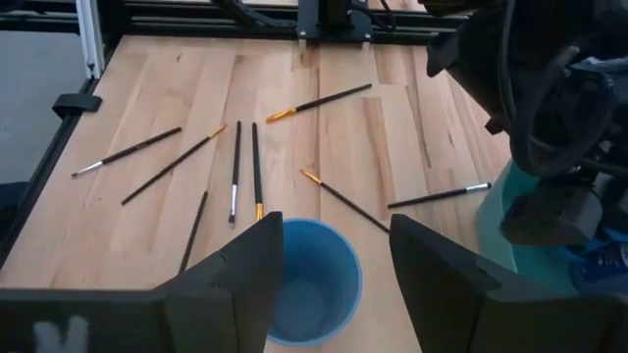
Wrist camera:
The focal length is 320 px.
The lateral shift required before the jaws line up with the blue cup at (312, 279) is 10 millimeters to the left.
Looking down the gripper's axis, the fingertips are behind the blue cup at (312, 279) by 168 millimeters.
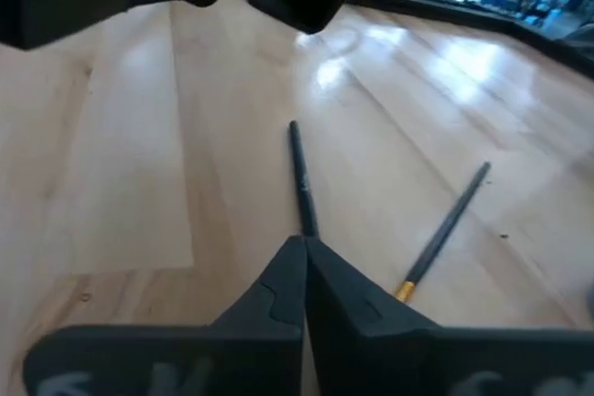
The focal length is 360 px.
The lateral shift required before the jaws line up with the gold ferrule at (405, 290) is 37 millimeters to the right.
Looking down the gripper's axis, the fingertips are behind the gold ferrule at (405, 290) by 14 millimeters.
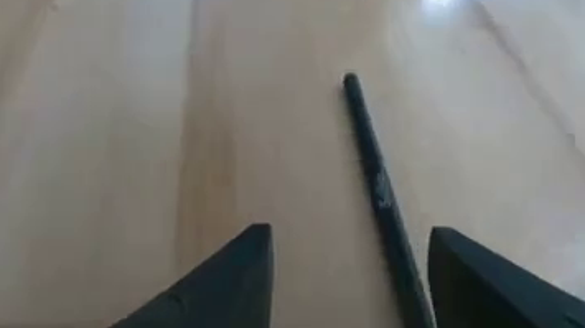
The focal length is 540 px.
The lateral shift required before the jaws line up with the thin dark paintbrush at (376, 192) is 8 millimeters to the right.
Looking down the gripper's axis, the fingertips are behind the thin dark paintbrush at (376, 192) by 37 millimeters.
